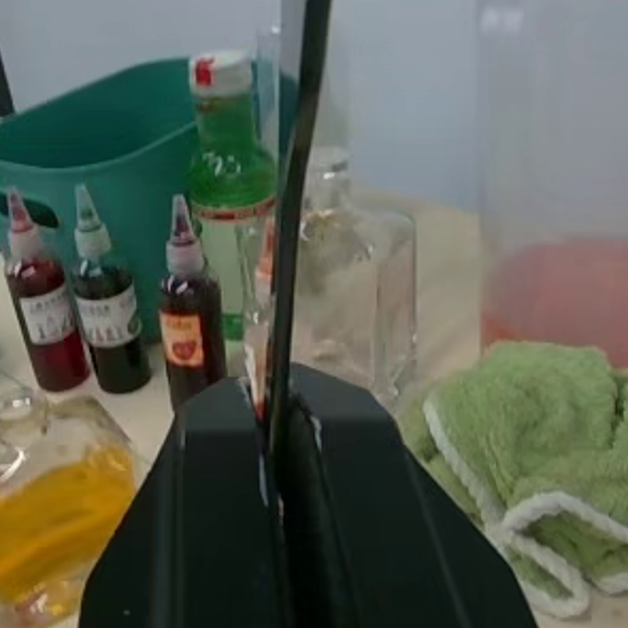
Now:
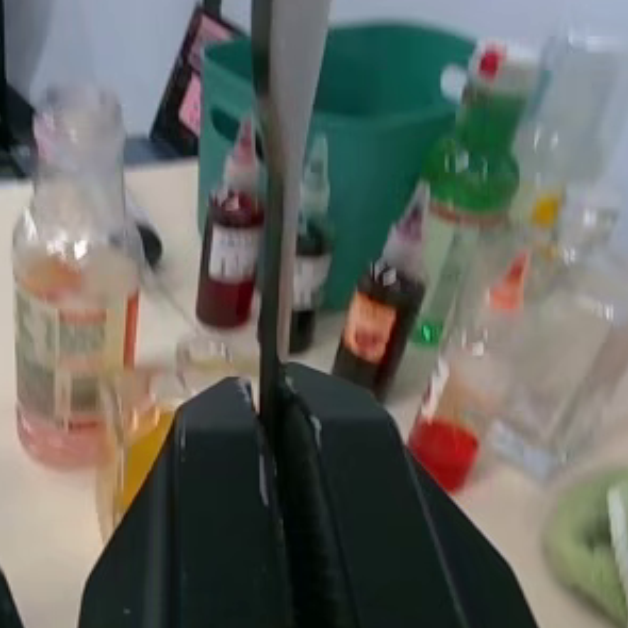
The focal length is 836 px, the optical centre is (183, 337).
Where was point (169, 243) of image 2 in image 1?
out of view
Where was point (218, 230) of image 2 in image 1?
[25, 301]
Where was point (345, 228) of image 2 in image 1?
[137, 258]
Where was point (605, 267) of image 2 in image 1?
[355, 211]
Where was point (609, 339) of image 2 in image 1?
[381, 273]
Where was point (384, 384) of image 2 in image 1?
[218, 384]
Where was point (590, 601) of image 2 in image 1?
hidden
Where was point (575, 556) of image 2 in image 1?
hidden
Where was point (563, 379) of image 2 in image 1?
[361, 323]
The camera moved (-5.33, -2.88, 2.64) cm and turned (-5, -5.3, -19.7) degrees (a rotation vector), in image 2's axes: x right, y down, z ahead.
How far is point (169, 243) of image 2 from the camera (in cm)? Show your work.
Same point in image 1: out of view, so can't triangulate
Estimated depth ≈ 63.3 cm
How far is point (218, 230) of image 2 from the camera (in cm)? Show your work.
Same point in image 1: (25, 301)
Lens distortion: small
Without the rotation = (25, 301) rotated by (5, 5.3, 19.7) degrees = (135, 192)
Parallax in x = 135 - 218 = -83 px
Pixels from centre = 135 - 183 = -48 px
Depth = (focal length × move right - pixels from centre × move ahead) / parallax = (836 × (-5.33) - (-48) × 2.64) / (-83) = (-4455.88 - (-126.72)) / (-83) = -4329.16 / (-83) = 52.2 cm
